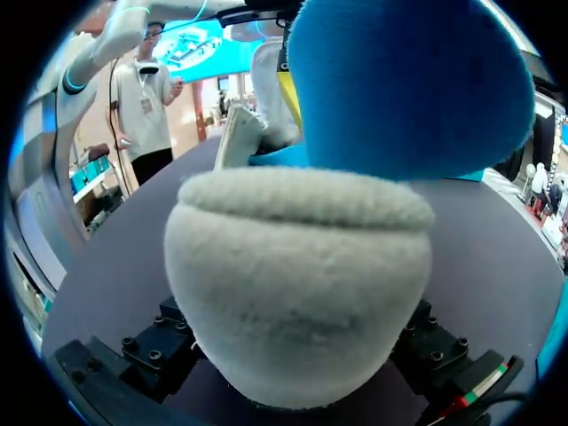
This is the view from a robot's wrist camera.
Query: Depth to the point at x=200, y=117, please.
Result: 3.62 m.
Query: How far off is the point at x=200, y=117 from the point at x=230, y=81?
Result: 1.15 m.
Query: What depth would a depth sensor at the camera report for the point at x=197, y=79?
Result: 0.94 m.
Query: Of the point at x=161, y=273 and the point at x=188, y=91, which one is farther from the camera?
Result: The point at x=188, y=91.
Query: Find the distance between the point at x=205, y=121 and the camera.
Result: 3.75 m.
